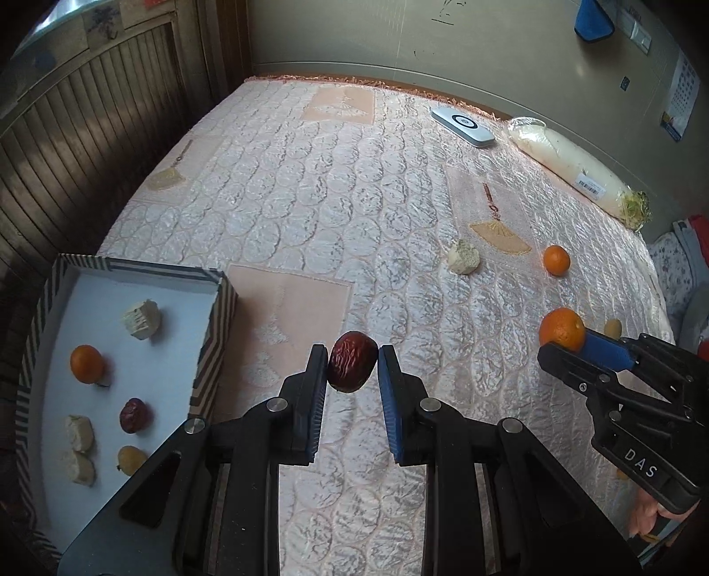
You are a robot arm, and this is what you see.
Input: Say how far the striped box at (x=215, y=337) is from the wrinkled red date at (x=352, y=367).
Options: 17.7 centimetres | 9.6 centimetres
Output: 9.6 centimetres
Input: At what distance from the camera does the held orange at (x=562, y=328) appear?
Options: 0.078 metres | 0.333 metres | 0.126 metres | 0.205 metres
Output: 0.126 metres
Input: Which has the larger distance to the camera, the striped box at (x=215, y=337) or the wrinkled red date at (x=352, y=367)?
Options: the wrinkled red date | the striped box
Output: the striped box
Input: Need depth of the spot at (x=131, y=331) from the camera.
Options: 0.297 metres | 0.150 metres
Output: 0.150 metres
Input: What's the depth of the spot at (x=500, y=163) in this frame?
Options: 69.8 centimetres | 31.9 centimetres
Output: 31.9 centimetres
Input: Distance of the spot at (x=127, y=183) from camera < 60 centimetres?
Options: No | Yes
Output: Yes
